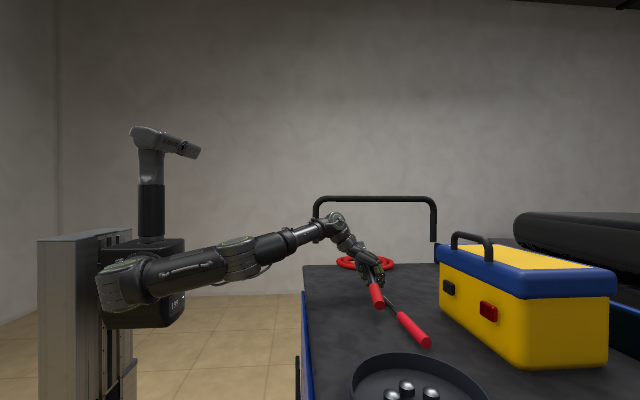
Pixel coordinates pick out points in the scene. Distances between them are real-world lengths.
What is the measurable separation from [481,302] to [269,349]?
2.31 metres

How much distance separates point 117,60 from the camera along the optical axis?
3.55m

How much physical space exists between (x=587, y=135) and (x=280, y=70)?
4649mm

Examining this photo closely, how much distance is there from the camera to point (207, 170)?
3678 mm

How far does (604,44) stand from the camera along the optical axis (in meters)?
4.17

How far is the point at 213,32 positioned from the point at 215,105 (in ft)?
3.14

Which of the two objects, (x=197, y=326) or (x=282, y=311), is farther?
(x=282, y=311)

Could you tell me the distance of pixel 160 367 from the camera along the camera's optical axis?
217.0 centimetres

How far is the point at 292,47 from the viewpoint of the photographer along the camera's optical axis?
375.2 centimetres

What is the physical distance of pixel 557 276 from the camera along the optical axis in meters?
0.47

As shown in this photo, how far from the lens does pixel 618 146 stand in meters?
4.22

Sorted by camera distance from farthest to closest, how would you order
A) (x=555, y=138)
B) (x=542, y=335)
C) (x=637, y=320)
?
(x=555, y=138)
(x=637, y=320)
(x=542, y=335)

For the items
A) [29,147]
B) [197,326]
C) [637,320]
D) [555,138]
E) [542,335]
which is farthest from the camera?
[555,138]

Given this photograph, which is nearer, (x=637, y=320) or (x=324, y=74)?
(x=637, y=320)

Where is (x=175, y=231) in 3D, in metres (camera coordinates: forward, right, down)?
(3.654, -1.907, 0.416)

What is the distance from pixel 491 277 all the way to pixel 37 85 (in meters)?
4.76

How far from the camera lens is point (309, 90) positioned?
3.78m

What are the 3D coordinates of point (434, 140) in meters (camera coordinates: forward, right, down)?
(3.956, 1.635, -0.850)

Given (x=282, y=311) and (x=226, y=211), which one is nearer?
(x=282, y=311)

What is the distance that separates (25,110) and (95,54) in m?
1.05

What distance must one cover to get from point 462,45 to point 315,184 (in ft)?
9.54

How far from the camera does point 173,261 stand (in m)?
0.60

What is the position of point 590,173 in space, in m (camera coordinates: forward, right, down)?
(4.187, 4.090, -0.401)
